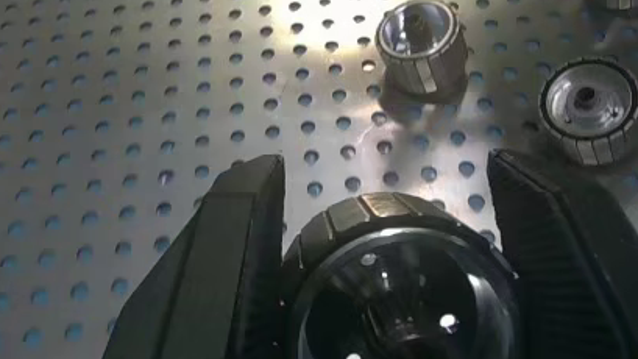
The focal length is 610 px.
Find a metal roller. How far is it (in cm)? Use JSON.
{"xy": [401, 330], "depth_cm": 8.3}
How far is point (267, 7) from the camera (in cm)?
30.7
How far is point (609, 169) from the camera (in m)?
0.233
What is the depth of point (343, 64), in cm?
27.8
